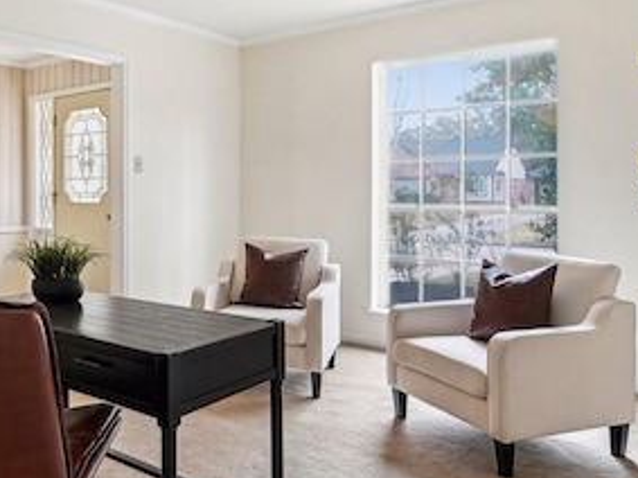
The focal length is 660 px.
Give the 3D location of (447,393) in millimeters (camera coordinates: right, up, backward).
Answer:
(545, -683, -3202)

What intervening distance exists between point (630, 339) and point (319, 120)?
2.74m

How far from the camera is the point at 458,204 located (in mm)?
4791

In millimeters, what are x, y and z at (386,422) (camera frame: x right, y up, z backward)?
(304, -908, -3512)

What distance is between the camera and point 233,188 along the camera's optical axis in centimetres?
555

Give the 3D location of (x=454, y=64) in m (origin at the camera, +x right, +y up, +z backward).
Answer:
(0.90, 1.23, -4.77)

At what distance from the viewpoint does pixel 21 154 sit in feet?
19.7

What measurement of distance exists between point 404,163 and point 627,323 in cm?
214

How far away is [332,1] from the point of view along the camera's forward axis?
451cm

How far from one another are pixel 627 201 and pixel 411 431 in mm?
1894

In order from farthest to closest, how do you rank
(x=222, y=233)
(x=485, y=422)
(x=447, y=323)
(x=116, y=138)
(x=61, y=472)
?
(x=222, y=233)
(x=116, y=138)
(x=447, y=323)
(x=485, y=422)
(x=61, y=472)

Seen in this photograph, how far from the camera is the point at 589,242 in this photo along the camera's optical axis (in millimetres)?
4276

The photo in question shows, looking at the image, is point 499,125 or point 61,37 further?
point 499,125

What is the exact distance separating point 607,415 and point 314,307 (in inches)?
56.4

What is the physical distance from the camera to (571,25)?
4250mm

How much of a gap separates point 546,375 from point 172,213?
9.50 feet

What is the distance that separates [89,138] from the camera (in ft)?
18.1

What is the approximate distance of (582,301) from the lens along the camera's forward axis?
3360 mm

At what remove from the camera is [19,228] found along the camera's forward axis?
5.98 metres

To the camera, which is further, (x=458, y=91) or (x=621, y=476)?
(x=458, y=91)

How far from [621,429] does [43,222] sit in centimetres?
485

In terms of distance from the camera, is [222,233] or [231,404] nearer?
[231,404]

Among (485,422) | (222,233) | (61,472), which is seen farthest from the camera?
(222,233)
